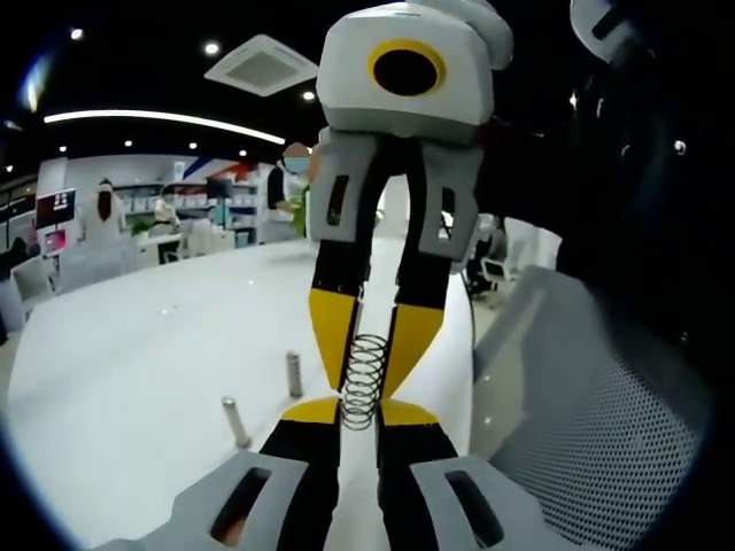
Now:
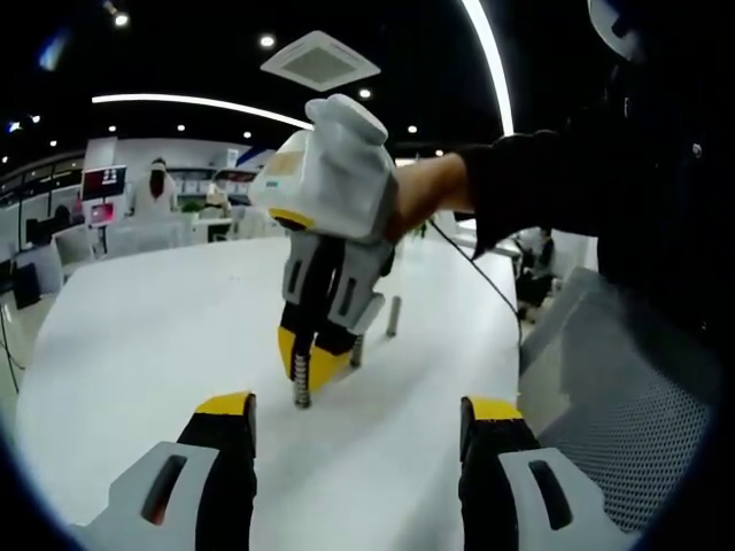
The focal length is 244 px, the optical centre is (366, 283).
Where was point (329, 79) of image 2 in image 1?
[271, 84]
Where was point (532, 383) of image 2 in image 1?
[490, 391]
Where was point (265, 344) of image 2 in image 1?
[208, 381]
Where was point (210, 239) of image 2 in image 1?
[161, 258]
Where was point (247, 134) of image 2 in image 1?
[193, 145]
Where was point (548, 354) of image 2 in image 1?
[505, 358]
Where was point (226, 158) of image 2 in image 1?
[173, 172]
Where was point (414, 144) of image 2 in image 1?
hidden
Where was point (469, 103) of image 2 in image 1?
hidden
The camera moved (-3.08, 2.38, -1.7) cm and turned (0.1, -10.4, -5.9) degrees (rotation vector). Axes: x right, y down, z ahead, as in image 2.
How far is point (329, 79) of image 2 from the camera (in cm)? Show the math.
Match in image 1: (271, 84)
Lens distortion: too large to triangulate
Estimated depth ≈ 187.4 cm
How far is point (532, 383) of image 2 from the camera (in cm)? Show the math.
Match in image 1: (490, 391)
Lens distortion: too large to triangulate
Estimated depth ≈ 24.5 cm
